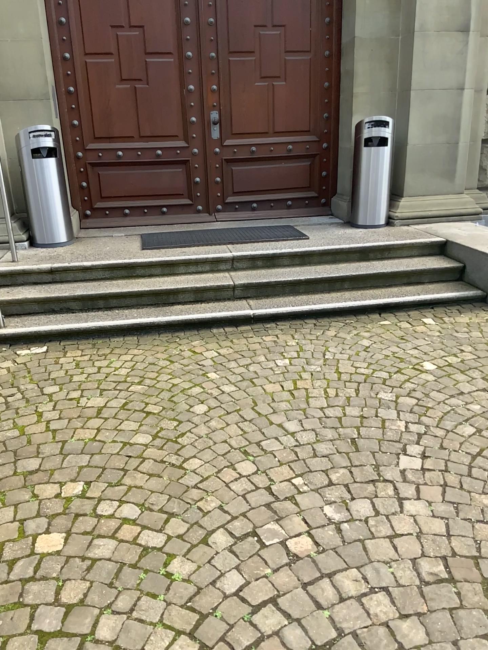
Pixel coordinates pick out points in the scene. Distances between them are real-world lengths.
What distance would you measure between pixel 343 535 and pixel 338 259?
9.89 ft

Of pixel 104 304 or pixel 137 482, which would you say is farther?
pixel 104 304

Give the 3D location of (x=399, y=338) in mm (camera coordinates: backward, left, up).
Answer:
(-3672, -1056, -134)

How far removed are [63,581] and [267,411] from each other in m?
1.30

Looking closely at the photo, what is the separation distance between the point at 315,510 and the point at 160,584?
653 mm

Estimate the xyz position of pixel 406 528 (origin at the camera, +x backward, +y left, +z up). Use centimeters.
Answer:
(-198, -60, -77)

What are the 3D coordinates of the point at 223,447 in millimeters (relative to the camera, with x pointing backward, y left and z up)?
(-2516, 89, -599)

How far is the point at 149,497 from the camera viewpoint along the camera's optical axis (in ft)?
7.18

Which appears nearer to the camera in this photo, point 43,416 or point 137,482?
point 137,482

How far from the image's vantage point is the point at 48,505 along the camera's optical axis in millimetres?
2156

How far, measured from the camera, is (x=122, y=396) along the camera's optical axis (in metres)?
3.00

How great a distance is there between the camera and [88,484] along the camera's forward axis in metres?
2.27

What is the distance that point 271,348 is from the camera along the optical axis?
11.8 ft

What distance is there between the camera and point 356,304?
409 cm

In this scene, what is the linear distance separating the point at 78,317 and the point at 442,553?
292cm

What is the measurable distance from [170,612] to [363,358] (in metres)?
2.08

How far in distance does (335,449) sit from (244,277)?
217 cm

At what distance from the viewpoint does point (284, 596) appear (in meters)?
1.73

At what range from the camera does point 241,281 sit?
4340 mm

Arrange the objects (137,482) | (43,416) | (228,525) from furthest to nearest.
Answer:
(43,416) > (137,482) > (228,525)

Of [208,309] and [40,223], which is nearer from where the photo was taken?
[208,309]

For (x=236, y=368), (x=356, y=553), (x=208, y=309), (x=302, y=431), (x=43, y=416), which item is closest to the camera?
(x=356, y=553)

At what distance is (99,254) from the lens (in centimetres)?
452
